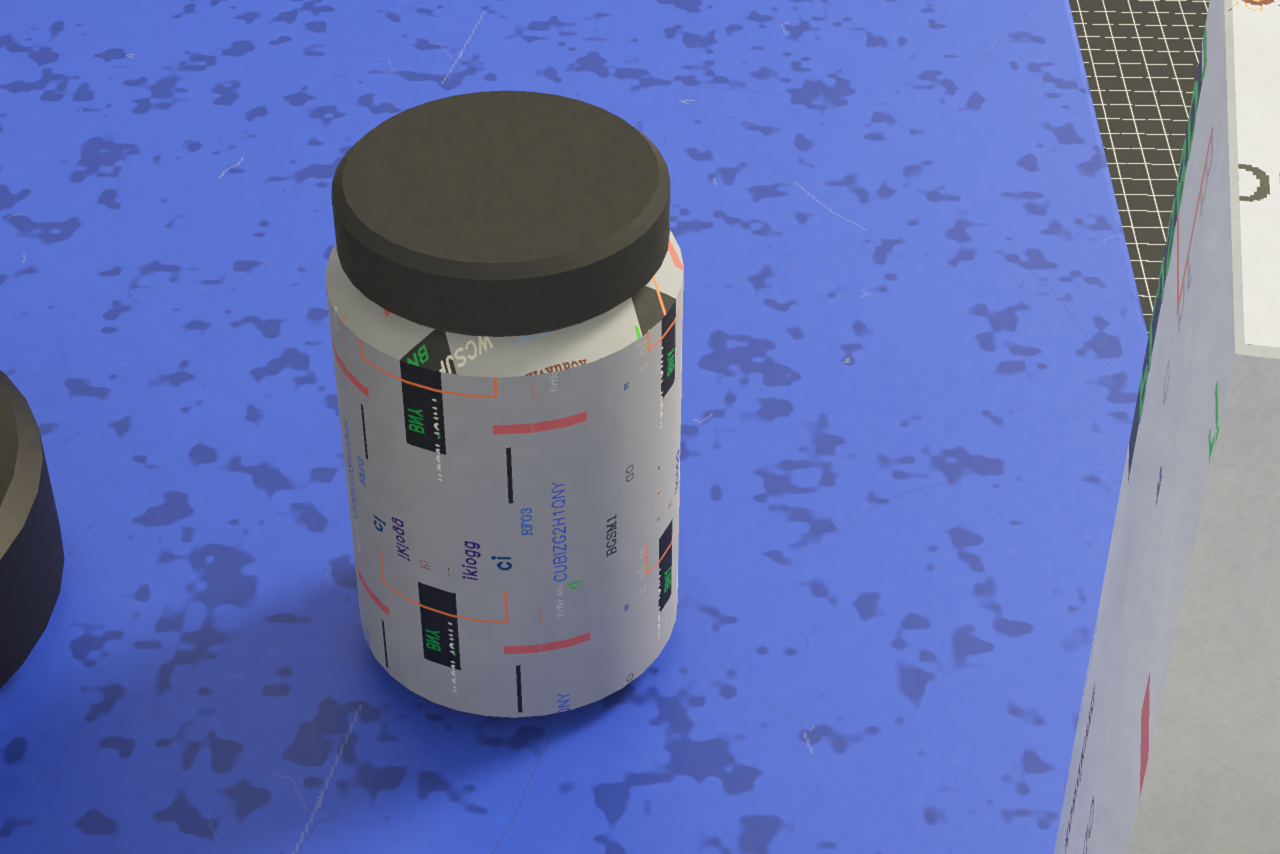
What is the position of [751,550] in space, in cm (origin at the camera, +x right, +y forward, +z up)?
(2.3, 47.1, -2.6)

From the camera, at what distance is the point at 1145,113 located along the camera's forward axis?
1879 mm

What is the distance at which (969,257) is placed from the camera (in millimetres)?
554

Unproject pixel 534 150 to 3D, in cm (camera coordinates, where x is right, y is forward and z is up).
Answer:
(-1.8, 39.1, 4.8)

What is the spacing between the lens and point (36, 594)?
44.0 centimetres

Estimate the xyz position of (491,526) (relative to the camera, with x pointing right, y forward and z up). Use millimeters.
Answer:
(-26, 395, -18)

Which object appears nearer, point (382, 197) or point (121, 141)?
point (382, 197)

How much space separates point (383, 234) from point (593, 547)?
0.071 meters

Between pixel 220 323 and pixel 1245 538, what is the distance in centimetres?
34.4

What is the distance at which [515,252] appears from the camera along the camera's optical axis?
367 mm

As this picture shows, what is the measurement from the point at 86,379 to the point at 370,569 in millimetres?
127

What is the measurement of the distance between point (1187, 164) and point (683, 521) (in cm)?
20.2

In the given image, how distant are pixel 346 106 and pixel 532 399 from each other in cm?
25.3

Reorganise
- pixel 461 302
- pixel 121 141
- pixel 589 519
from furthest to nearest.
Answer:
1. pixel 121 141
2. pixel 589 519
3. pixel 461 302

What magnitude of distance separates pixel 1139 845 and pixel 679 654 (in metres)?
0.192

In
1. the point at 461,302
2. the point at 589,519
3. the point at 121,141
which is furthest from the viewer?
the point at 121,141

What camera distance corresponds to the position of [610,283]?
373mm

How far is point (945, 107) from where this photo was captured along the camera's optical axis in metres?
0.609

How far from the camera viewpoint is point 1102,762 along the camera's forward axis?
0.315 m

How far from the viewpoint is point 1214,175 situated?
0.842 ft

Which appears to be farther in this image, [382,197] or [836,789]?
[836,789]

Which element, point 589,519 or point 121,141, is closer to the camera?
point 589,519

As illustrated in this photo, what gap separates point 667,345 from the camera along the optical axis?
0.393 meters
